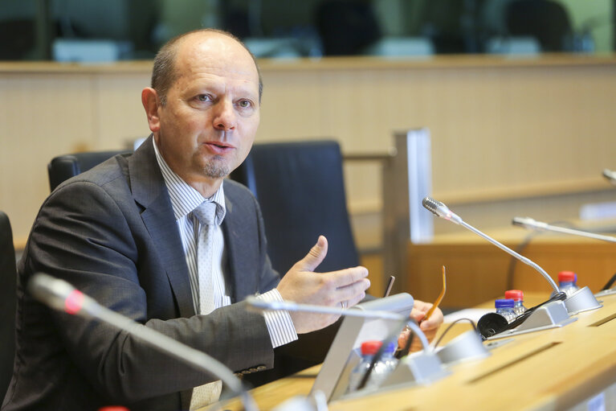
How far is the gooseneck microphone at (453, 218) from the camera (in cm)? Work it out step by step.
Opposite edges: (423, 198), (557, 286)
True size across the view ≈ 22.6 cm
Size in the image = √((557 − 423)² + (286 − 198)²) = 160 px
Focal length ≈ 2350 px
Distance from the camera = focal length × true size ÷ size in the image = 2350 × 22.6 ÷ 160 = 331.9 cm
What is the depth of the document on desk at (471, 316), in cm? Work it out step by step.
Opposite edges: (448, 314), (493, 312)
True size across the view ≈ 6.9 cm
Size in the image = √((493 − 448)² + (314 − 312)²) = 45 px
Distance from the camera = focal length × true size ÷ size in the image = 2350 × 6.9 ÷ 45 = 360.3 cm
